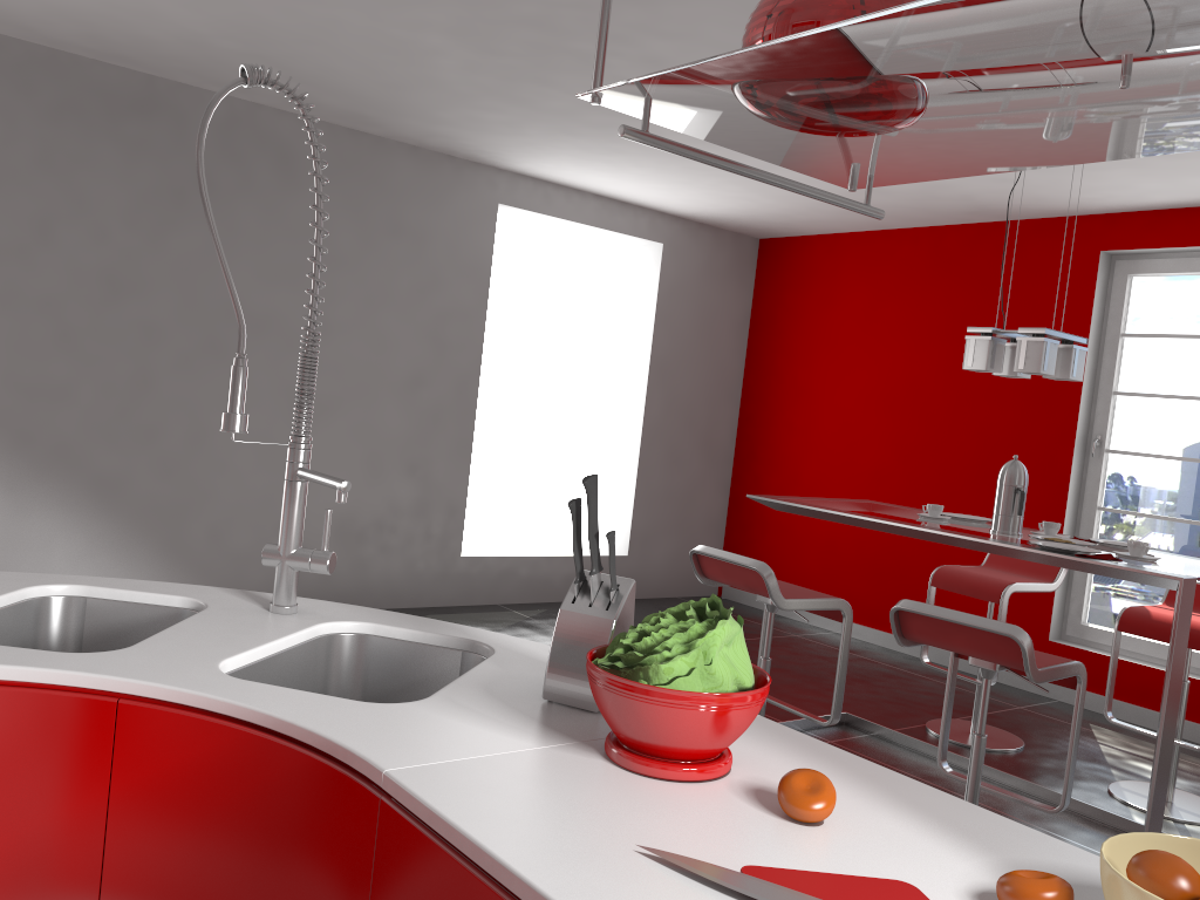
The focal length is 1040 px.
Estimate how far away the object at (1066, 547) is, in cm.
333.8
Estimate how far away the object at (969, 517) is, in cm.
418.5
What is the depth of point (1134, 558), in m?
3.33
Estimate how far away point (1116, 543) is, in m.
3.70
